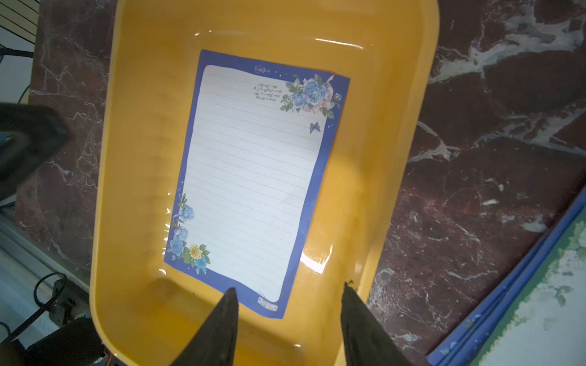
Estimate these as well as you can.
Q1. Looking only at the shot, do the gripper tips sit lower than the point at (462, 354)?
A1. no

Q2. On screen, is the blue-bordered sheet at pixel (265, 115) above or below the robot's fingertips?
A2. above

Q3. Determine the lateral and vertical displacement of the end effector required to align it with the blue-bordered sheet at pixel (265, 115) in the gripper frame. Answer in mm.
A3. left 25 mm, then up 49 mm

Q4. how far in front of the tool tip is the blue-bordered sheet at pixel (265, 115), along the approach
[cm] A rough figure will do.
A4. 16 cm

